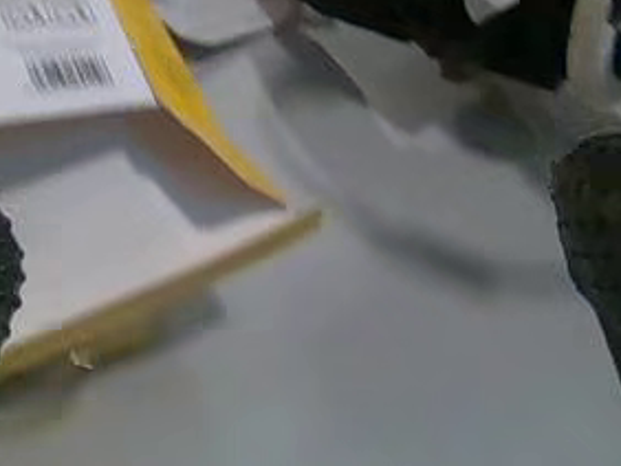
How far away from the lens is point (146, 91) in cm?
16.8

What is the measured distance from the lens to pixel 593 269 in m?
0.100

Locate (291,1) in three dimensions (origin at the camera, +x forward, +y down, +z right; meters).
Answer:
(0.265, -0.070, -0.006)

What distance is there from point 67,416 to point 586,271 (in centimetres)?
9.9

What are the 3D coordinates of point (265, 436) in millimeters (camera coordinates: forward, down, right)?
(174, 38, -9)

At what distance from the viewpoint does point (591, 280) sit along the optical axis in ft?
0.331

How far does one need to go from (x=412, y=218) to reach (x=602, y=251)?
127 millimetres

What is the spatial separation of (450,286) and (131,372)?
0.081 metres

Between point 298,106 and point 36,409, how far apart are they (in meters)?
0.112

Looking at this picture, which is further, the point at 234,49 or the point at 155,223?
the point at 234,49

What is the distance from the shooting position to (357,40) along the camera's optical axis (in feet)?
0.868

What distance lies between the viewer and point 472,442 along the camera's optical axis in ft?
0.626

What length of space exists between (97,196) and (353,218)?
71 mm

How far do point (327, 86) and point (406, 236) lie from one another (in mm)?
52

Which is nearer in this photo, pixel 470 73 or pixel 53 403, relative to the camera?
pixel 53 403

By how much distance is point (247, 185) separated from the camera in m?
0.180

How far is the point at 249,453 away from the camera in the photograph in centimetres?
17.0

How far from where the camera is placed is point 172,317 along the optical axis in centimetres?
18.3

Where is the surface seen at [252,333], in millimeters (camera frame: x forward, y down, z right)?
(187, 20, -12)

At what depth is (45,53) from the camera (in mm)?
166
